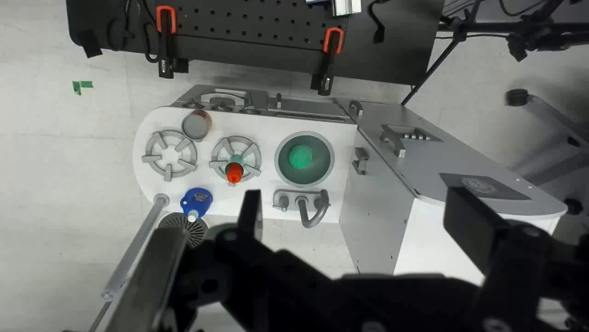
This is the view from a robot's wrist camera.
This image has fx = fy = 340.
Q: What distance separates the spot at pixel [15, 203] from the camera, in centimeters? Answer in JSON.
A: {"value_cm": 145.3}
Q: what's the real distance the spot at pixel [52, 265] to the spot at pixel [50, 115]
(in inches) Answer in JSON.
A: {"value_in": 29.3}
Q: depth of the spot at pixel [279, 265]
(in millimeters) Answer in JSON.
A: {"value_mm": 92}
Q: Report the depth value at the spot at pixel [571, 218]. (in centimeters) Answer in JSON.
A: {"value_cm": 157.5}
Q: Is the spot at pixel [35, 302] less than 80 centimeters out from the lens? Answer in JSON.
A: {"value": false}
